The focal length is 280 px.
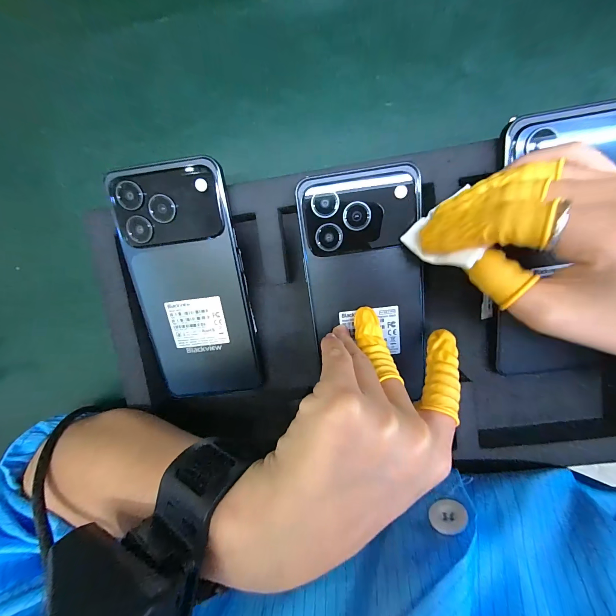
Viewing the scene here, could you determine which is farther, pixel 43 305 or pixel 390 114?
pixel 43 305

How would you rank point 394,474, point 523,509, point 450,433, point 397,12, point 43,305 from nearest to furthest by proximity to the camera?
point 394,474 < point 450,433 < point 523,509 < point 397,12 < point 43,305

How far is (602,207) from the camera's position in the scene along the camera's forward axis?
0.345ft

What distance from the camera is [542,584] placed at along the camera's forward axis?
0.13m

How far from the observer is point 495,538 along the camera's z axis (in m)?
0.14

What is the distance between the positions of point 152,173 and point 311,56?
0.453 ft

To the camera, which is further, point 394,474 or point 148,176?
point 148,176

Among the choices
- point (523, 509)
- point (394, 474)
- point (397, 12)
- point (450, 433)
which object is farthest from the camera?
point (397, 12)

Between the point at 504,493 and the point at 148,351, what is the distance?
24.8 centimetres

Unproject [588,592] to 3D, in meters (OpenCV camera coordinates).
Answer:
(0.125, 0.126, 0.126)

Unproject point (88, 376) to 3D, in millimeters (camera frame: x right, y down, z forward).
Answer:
(-286, 89, 367)

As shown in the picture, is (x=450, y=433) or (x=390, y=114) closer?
(x=450, y=433)

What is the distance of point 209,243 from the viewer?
182 mm

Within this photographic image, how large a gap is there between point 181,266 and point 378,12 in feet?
0.71

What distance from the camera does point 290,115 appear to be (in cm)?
20.4

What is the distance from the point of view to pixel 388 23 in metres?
0.19

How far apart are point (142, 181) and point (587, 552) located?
1.021ft

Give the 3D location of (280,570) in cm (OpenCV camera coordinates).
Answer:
(-1.0, 9.7, 10.4)

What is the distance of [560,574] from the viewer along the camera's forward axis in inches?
5.20

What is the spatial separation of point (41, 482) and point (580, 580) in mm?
279

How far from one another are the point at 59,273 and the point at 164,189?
10.80 inches

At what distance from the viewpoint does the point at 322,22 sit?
19.5cm

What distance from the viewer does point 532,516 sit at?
0.505 ft
